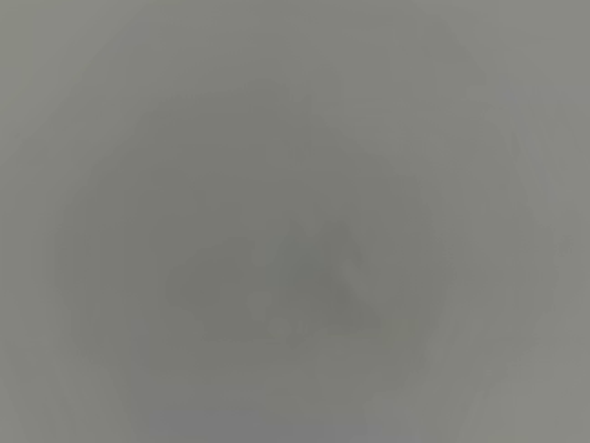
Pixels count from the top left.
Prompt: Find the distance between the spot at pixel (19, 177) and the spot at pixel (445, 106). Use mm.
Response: 120 mm.

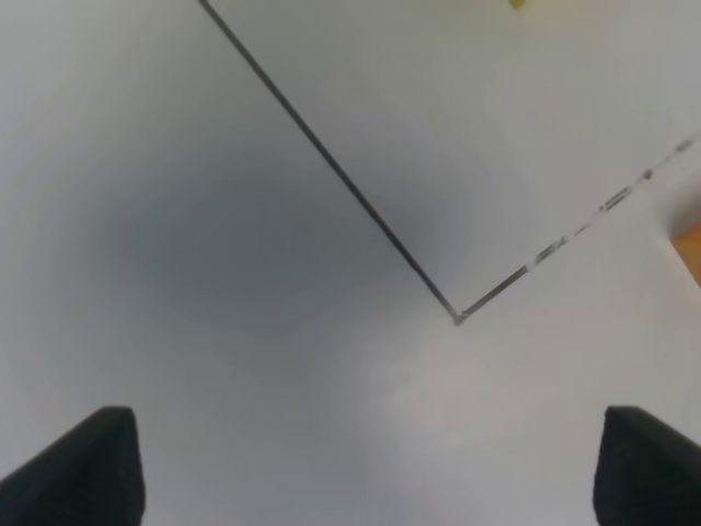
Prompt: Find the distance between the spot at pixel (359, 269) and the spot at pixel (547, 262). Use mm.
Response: 81 mm.

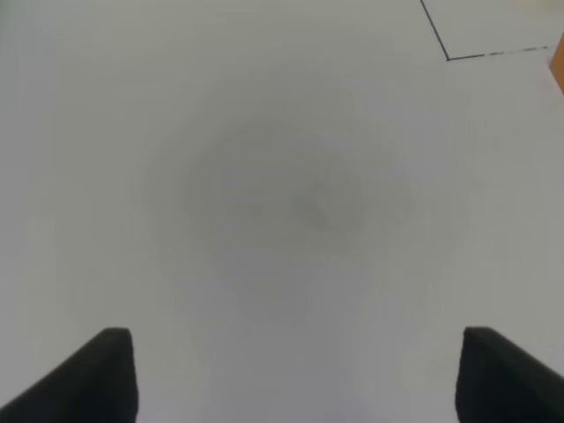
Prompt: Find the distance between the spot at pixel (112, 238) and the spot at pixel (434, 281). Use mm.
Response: 160 mm.

